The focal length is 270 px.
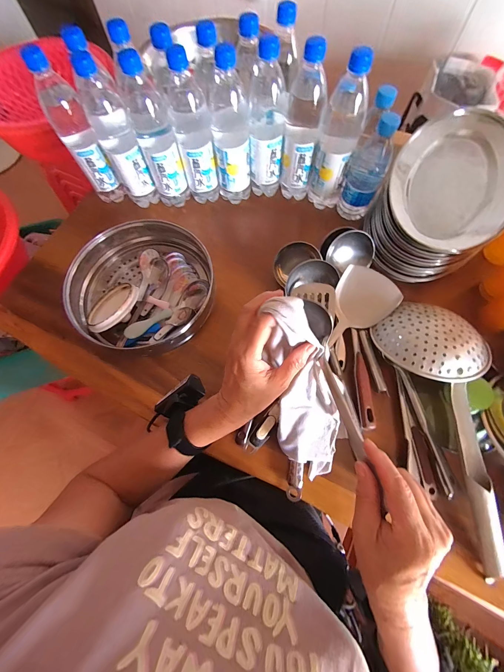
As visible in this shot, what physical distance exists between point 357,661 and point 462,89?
125.1 centimetres

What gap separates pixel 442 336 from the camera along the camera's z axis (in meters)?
0.390

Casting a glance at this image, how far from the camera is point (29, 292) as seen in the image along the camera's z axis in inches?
20.91

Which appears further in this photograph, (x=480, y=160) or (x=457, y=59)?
(x=457, y=59)

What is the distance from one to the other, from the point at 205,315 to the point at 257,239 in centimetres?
28.9

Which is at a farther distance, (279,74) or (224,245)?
(224,245)

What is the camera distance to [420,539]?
0.660ft

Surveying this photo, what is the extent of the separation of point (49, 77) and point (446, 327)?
0.706 m

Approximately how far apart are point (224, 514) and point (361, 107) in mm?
584

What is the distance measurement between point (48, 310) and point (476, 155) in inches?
34.49

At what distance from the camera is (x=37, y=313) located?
1.755ft

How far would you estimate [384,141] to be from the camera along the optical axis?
436 mm

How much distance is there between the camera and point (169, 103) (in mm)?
428

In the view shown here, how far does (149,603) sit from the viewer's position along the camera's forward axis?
18.7 cm

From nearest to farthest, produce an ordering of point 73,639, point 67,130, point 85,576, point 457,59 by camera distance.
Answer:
point 73,639, point 85,576, point 67,130, point 457,59

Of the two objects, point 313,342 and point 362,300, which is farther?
point 362,300

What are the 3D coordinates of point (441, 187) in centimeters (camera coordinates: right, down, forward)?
(34.4, -27.0, 49.2)

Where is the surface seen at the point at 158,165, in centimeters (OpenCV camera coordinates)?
(-17.0, -30.9, 49.0)

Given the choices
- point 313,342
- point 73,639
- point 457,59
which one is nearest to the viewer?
point 73,639

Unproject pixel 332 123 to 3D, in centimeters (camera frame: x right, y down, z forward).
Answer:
(13.0, -34.1, 43.4)

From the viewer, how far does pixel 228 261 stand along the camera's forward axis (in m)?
0.538

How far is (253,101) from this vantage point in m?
0.440

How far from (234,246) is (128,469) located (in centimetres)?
45.0
